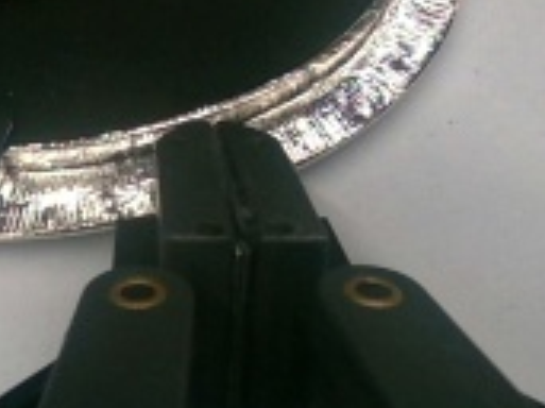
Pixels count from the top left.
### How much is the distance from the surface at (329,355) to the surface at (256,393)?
It's about 0.5 inches.

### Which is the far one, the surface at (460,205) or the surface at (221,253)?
I think the surface at (460,205).

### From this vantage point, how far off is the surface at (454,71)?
It's about 5.2 inches away.

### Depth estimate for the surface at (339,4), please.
It's 4.4 inches away.

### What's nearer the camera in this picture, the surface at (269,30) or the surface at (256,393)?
It looks like the surface at (256,393) is nearer.

